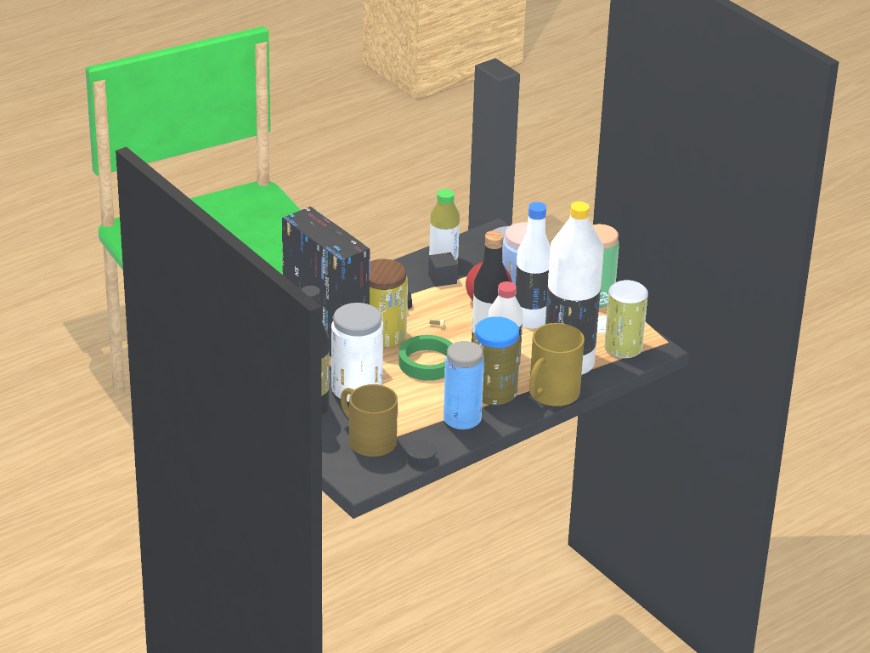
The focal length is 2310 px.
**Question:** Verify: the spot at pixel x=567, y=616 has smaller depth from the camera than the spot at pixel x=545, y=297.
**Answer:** no

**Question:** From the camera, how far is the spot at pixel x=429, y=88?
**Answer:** 6.52 m

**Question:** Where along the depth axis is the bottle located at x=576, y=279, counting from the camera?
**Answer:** 3.79 m

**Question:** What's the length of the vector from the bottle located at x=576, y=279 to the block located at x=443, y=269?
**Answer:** 0.38 m

